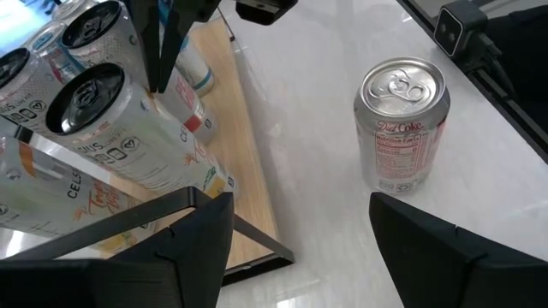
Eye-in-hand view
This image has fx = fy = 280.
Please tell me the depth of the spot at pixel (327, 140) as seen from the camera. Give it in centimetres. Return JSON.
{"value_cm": 32.7}

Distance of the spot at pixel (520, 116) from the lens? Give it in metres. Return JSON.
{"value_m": 0.267}

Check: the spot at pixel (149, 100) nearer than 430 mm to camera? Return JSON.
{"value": true}

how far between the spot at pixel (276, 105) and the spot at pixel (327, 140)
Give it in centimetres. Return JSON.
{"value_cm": 10.0}

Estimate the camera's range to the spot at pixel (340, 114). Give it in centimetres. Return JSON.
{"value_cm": 34.2}

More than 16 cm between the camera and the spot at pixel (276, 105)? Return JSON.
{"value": true}

